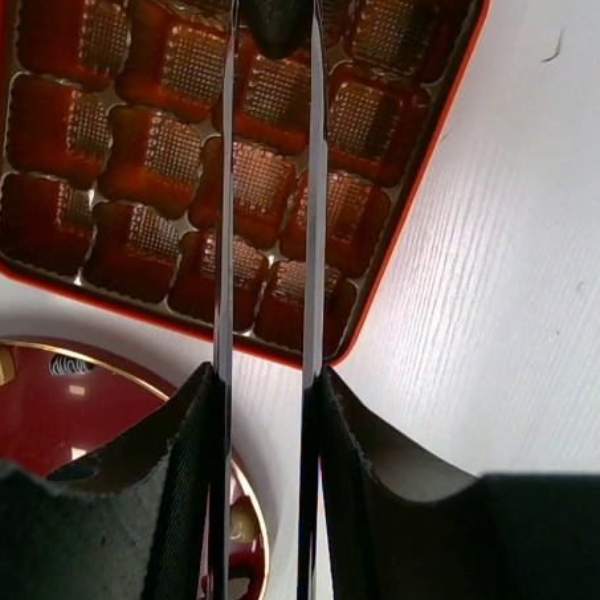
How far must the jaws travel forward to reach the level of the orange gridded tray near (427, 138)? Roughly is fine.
10 cm
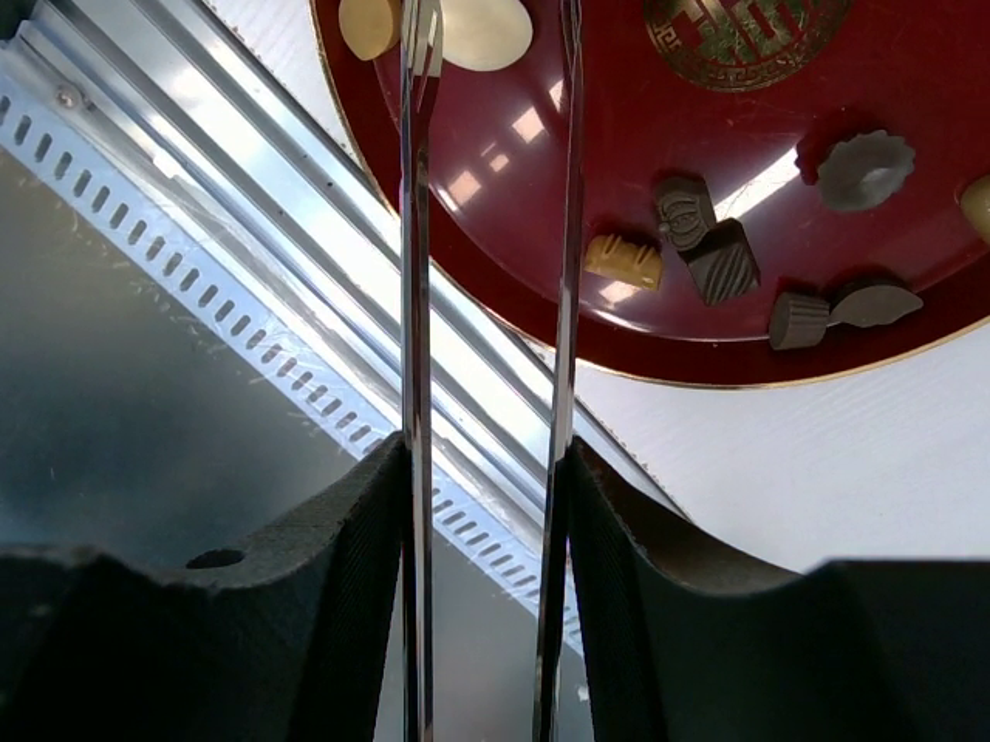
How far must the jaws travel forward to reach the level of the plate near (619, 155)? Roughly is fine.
14 cm
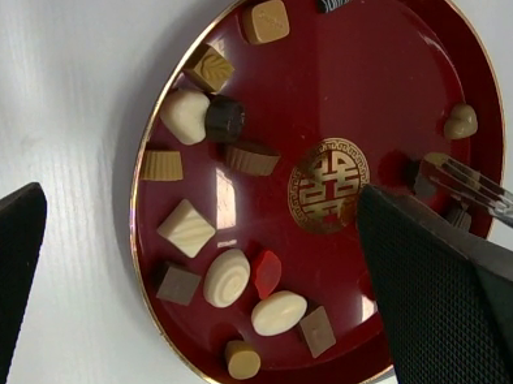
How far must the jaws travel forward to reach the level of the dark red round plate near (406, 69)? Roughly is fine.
19 cm
